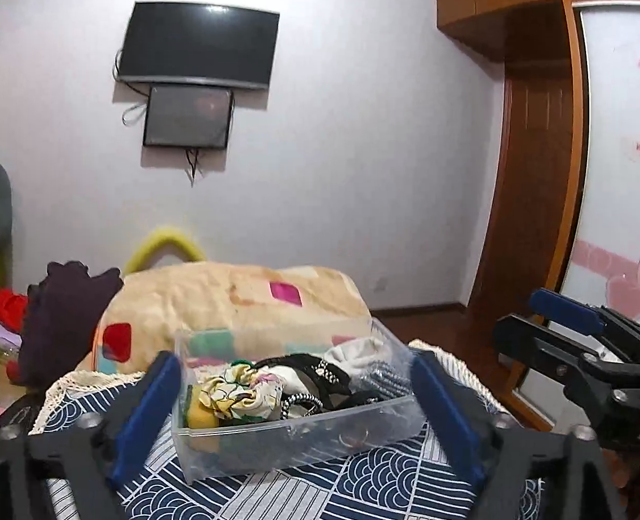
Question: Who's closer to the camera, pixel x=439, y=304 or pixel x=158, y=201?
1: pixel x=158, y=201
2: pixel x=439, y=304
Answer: 1: pixel x=158, y=201

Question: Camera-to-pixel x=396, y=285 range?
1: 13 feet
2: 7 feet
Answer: 2: 7 feet

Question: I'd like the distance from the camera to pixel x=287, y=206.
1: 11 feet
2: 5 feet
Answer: 2: 5 feet

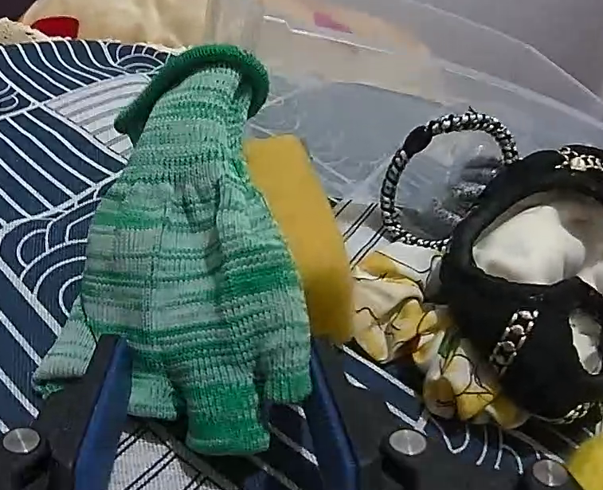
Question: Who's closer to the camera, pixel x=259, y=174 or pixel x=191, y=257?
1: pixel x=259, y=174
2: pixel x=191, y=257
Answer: 2: pixel x=191, y=257

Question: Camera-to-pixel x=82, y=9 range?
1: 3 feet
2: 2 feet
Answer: 2: 2 feet

